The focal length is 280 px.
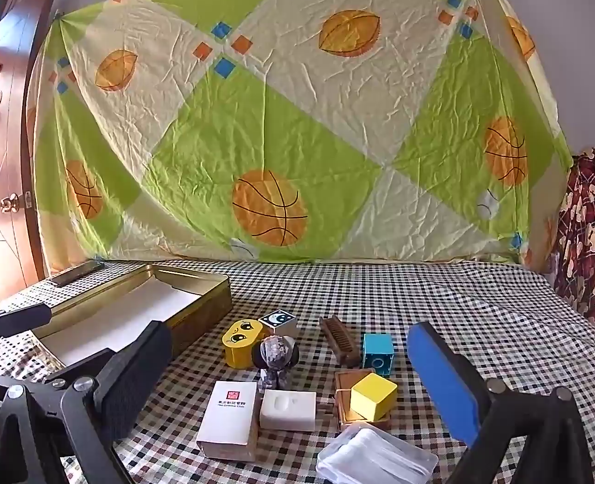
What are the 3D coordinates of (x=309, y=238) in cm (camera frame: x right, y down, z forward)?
(2.4, -0.7, 57.6)

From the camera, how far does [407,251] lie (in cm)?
56.7

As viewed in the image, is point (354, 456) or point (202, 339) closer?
point (354, 456)

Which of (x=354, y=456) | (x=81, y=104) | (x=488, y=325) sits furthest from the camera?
(x=81, y=104)

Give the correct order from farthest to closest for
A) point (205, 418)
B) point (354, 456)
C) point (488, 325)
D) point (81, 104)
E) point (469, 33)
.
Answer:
point (81, 104), point (469, 33), point (488, 325), point (205, 418), point (354, 456)

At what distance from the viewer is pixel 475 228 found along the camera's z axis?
535 mm

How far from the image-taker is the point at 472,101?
1.549 ft

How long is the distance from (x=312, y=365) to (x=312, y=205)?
0.336 metres

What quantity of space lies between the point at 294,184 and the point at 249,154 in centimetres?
10.9

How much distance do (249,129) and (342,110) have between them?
0.616 feet

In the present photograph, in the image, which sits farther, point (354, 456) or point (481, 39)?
point (481, 39)

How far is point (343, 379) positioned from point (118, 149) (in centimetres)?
66.7

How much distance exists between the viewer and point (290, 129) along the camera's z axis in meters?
0.523

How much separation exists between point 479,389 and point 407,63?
0.605m

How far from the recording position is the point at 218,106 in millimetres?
519

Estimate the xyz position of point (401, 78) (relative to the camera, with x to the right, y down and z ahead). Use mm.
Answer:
(215, -332, 480)

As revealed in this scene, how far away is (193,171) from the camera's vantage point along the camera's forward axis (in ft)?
1.824

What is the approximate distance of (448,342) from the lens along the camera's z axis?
0.308 meters

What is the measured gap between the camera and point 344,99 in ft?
1.647

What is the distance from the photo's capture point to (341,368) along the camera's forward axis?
0.287m

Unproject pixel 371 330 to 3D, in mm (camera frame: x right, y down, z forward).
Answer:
(100, 118, 359)

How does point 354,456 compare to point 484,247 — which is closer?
point 354,456

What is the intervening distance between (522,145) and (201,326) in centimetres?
73.7
